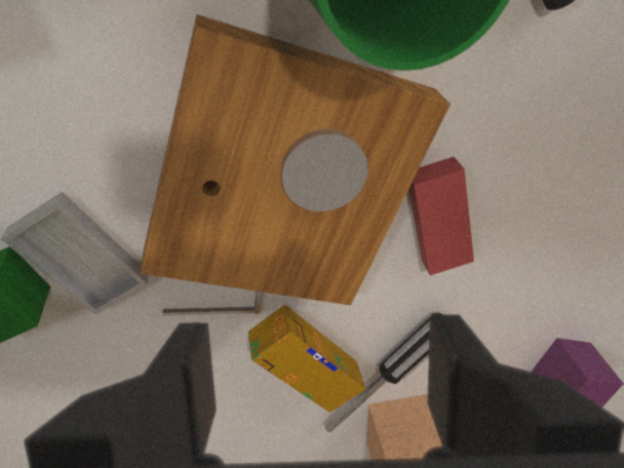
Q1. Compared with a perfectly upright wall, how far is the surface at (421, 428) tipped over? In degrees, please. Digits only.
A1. 0

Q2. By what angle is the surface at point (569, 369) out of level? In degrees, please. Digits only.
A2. 90

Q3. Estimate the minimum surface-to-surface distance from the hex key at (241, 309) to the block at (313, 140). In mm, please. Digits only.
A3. 11

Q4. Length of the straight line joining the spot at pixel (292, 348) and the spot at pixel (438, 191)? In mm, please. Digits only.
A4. 151

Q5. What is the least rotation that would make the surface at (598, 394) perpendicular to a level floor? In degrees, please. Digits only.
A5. 90

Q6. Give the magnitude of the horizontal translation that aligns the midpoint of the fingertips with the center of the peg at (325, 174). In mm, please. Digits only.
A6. 64

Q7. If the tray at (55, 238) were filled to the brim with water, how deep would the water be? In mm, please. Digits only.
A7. 9

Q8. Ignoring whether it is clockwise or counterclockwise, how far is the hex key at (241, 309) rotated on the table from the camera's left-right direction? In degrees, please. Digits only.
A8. 7

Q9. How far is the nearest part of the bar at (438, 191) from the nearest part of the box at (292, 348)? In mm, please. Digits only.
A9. 97

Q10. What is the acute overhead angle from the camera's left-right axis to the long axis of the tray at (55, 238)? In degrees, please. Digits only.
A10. 60

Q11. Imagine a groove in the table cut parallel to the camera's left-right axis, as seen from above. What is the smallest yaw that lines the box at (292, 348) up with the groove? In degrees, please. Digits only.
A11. 51

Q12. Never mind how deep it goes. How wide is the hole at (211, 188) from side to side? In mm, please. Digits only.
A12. 11

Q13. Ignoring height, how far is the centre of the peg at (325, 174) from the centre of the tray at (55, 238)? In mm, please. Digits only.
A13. 163

